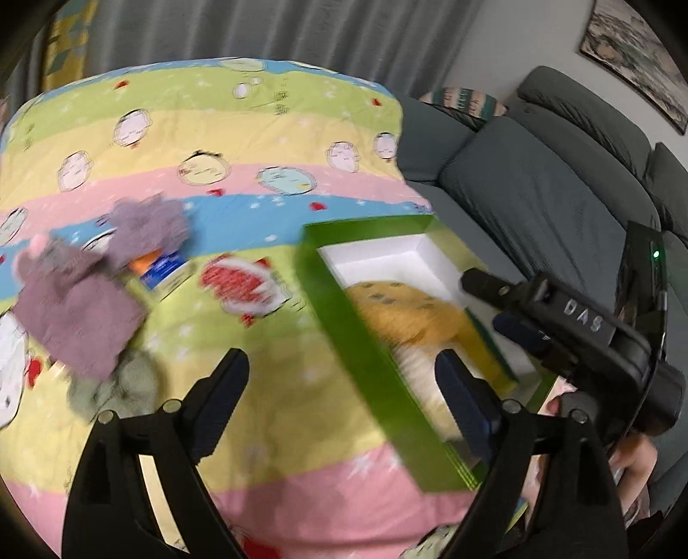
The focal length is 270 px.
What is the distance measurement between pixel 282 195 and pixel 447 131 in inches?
25.88

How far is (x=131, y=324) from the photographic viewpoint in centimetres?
17.4

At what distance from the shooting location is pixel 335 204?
42.2 centimetres

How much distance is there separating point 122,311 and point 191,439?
0.624 ft

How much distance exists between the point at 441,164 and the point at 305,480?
85.9cm

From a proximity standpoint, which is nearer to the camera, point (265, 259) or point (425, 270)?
point (265, 259)

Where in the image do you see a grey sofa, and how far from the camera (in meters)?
[537, 202], 0.537 meters

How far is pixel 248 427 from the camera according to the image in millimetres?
178

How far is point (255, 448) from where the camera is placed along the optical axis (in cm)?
16.8

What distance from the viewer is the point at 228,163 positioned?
0.420 meters

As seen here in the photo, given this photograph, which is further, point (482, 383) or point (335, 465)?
point (335, 465)

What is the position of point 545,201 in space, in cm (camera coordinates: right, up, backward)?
(53.4, 21.3, -52.5)

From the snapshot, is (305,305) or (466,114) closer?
(305,305)

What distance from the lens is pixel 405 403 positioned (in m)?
0.165

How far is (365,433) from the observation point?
20.1 centimetres

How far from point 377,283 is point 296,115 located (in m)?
0.402

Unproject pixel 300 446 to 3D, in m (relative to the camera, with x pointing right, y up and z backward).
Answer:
(-0.035, -0.132, -0.180)

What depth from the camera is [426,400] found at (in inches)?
7.15
